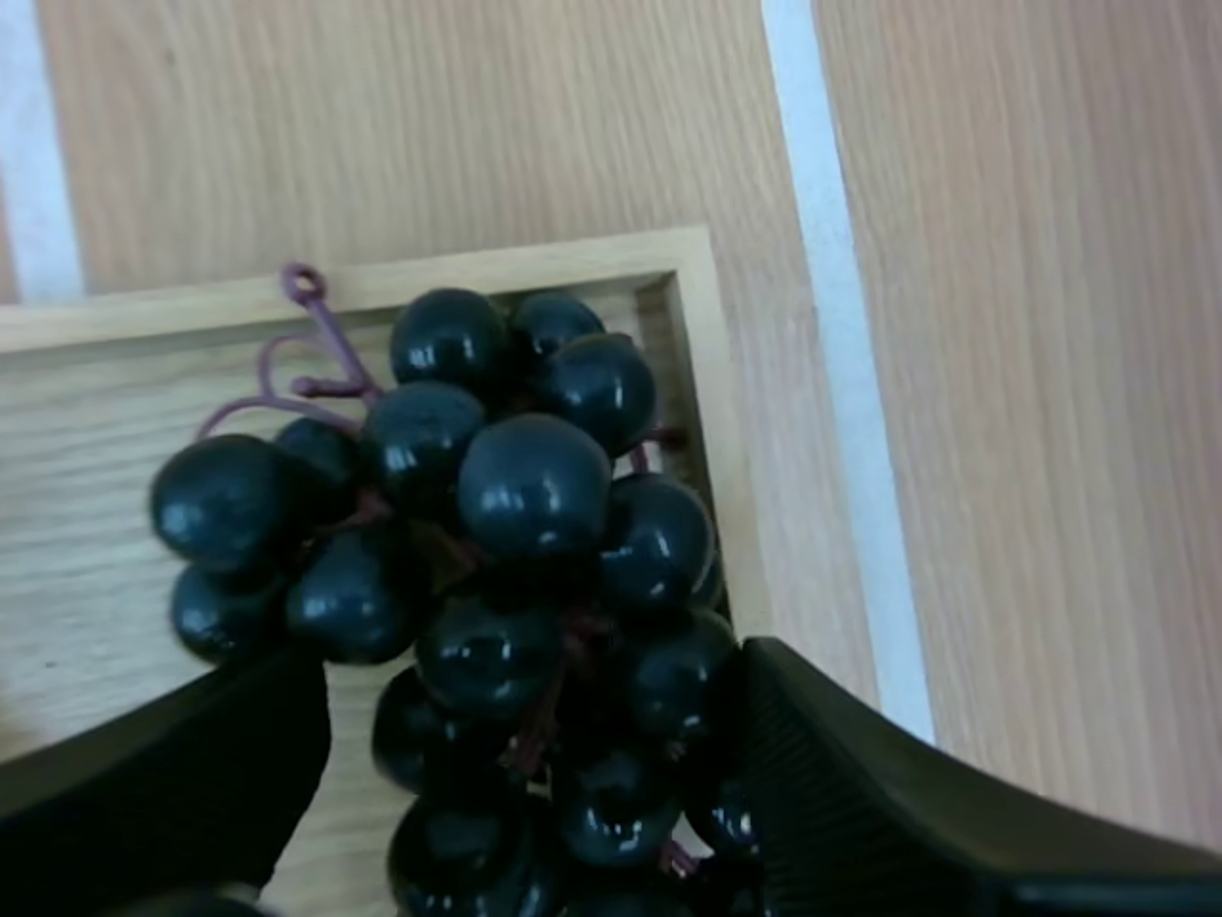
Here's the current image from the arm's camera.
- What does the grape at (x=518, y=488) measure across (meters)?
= 0.020
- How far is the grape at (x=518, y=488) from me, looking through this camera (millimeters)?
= 92
